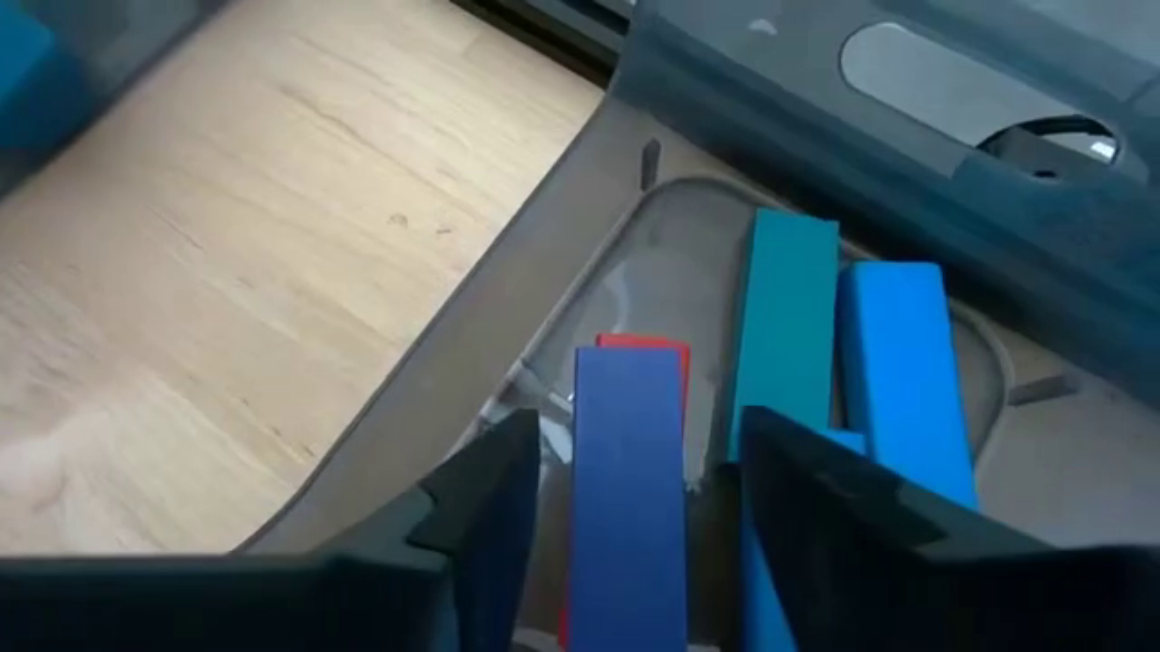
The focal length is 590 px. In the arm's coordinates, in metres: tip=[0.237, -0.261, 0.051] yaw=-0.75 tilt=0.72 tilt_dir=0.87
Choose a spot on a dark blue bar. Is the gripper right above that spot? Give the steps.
Dark blue bar: pixel (629, 489)
Spot straight below the gripper: (635, 440)
Gap right in the picture ≈ -0.002 m
Gap up in the picture ≈ -0.010 m
Picture right, in the arm's axes = (cos(yaw), sin(yaw)) = (cos(-0.75), sin(-0.75)) = (0.732, -0.682)
Picture up, in the arm's axes = (-sin(yaw), cos(yaw)) = (0.682, 0.732)
Move = gap right * picture right + gap up * picture up = -0.002 * (0.732, -0.682) + (-0.010) * (0.682, 0.732) = (-0.008, -0.006) m
Goal = tip + move = (0.237, -0.261) + (-0.008, -0.006) = (0.229, -0.267) m
Distance to move = sqrt((-0.008)^2 + (-0.006)^2) = 0.010 m
Lined up (within 0.02 m)? 0.010 < 0.02, so yes
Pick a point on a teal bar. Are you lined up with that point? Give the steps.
Teal bar: pixel (783, 326)
Spot straight below the gripper: (635, 440)
Gap right in the picture ≈ 0.040 m
Gap up in the picture ≈ 0.033 m
Picture right, in the arm's axes = (cos(yaw), sin(yaw)) = (cos(-0.75), sin(-0.75)) = (0.732, -0.682)
Picture up, in the arm's axes = (-sin(yaw), cos(yaw)) = (0.682, 0.732)
Move = gap right * picture right + gap up * picture up = 0.040 * (0.732, -0.682) + 0.033 * (0.682, 0.732) = (0.052, -0.003) m
Goal = tip + move = (0.237, -0.261) + (0.052, -0.003) = (0.289, -0.264) m
Distance to move = sqrt(0.052^2 + (-0.003)^2) = 0.052 m
Lined up (within 0.02 m)? 0.052 >= 0.02, so no
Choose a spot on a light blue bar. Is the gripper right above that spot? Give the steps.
Light blue bar: pixel (892, 370)
Spot straight below the gripper: (635, 440)
Gap right in the picture ≈ 0.067 m
Gap up in the picture ≈ 0.022 m
Picture right, in the arm's axes = (cos(yaw), sin(yaw)) = (cos(-0.75), sin(-0.75)) = (0.732, -0.682)
Picture up, in the arm's axes = (-sin(yaw), cos(yaw)) = (0.682, 0.732)
Move = gap right * picture right + gap up * picture up = 0.067 * (0.732, -0.682) + 0.022 * (0.682, 0.732) = (0.064, -0.030) m
Goal = tip + move = (0.237, -0.261) + (0.064, -0.030) = (0.301, -0.291) m
Distance to move = sqrt(0.064^2 + (-0.030)^2) = 0.071 m
Lined up (within 0.02 m)? 0.071 >= 0.02, so no
